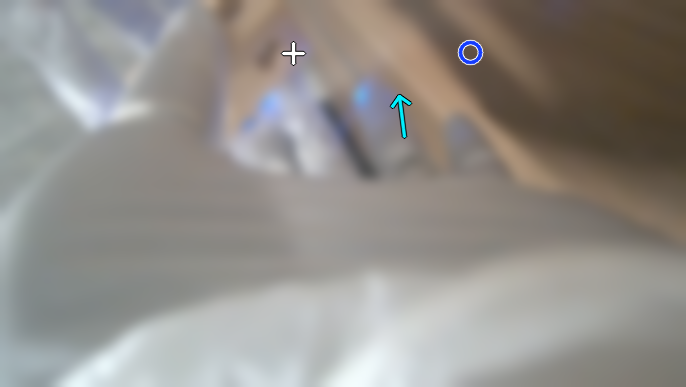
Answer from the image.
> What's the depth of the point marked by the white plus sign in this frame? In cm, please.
about 13.5 centimeters
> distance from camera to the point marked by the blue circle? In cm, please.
about 18.9 centimeters
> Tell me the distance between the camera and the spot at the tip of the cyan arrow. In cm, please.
about 33.7 centimeters
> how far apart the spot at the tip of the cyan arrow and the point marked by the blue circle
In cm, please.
about 15.0 centimeters
